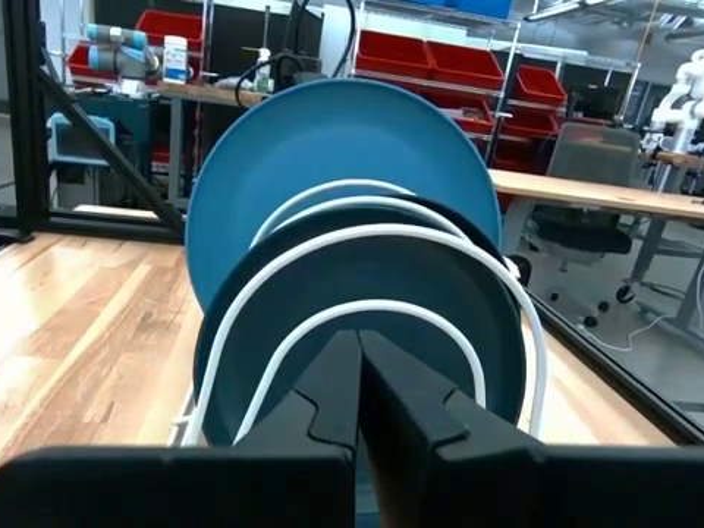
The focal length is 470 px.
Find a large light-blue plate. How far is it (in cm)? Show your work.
Location: (341, 129)
Edge pixels: (189, 210), (474, 149)
Size in pixels = sqrt((474 - 189)**2 + (210 - 149)**2) = 291 px
Actual size ~ 24.5 cm
Depth = focal length * actual size / size in pixels = 470 * 24.5 / 291 = 39.6 cm
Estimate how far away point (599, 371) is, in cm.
50.8
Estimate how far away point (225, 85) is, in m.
2.398
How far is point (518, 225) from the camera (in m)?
2.452
